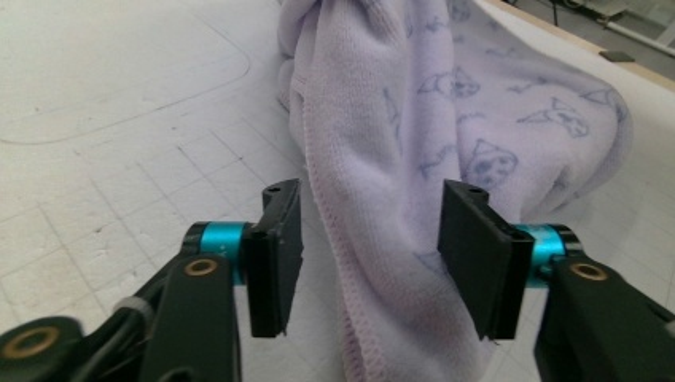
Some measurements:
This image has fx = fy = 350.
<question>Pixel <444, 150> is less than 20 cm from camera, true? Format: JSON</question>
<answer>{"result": true}</answer>
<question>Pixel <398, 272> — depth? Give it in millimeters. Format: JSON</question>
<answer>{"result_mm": 97}</answer>
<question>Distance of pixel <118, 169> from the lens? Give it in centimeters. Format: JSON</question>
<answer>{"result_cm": 15.6}</answer>
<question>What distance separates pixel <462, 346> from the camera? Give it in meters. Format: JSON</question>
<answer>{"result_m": 0.095}</answer>
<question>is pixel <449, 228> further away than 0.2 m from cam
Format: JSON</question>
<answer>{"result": false}</answer>
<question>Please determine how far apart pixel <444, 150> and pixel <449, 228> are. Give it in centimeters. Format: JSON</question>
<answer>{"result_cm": 4.5}</answer>
